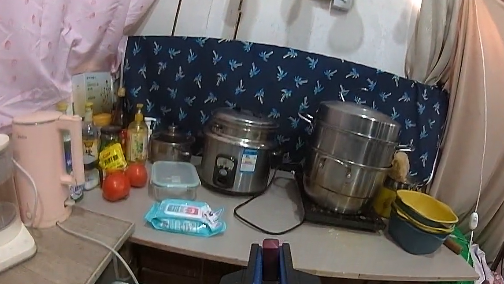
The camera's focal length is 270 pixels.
<question>Ranking the counter located at column 336, row 251 and the rice cooker located at column 239, row 157 by distance from the camera, which comes out farther?</question>
<answer>the rice cooker</answer>
<question>Please work out how wide the rice cooker located at column 239, row 157 is.</question>
<answer>approximately 8.7 inches</answer>
<question>In three-dimensional space, how far apart are the counter located at column 336, row 251 and the pink kettle located at column 47, row 168?</question>
<answer>approximately 29.1 inches</answer>
